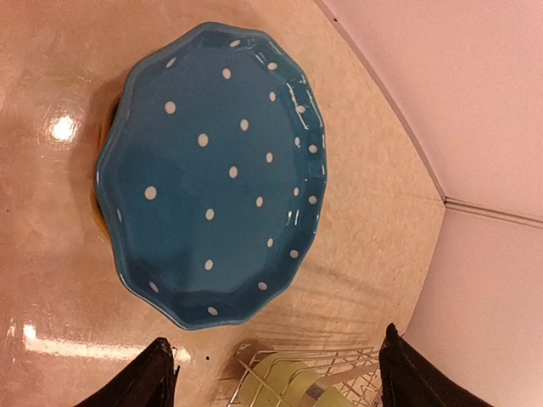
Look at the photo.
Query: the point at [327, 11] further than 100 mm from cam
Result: yes
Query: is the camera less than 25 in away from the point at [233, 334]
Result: yes
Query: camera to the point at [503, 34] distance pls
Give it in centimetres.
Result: approx. 22.9 cm
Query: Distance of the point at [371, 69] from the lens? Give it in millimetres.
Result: approx. 412 mm
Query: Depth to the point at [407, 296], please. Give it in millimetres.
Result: approx. 710 mm
